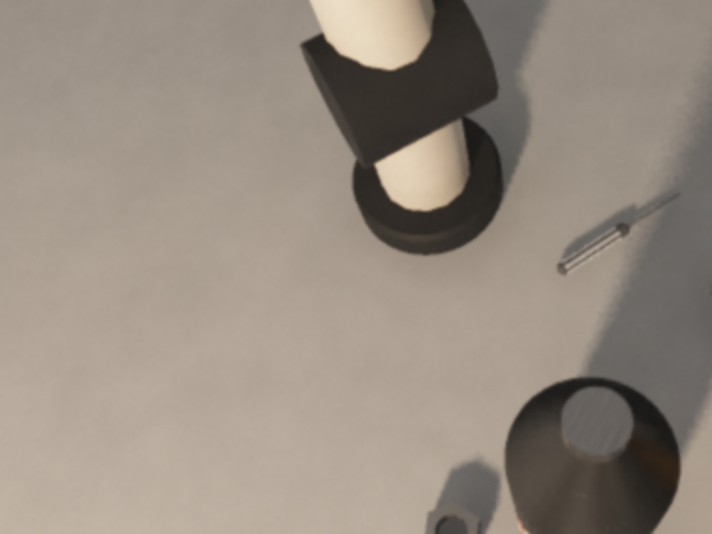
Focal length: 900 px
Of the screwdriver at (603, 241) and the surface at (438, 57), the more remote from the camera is the screwdriver at (603, 241).
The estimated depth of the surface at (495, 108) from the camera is 82.3 cm.
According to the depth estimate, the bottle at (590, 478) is 40.3 cm from the camera.
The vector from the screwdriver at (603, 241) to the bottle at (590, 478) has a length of 36.4 cm.
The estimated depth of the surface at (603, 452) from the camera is 37.6 cm.
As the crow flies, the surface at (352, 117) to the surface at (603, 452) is 30.5 cm.
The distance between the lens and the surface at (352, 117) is 60.1 cm.
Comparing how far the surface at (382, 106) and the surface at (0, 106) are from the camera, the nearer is the surface at (382, 106).
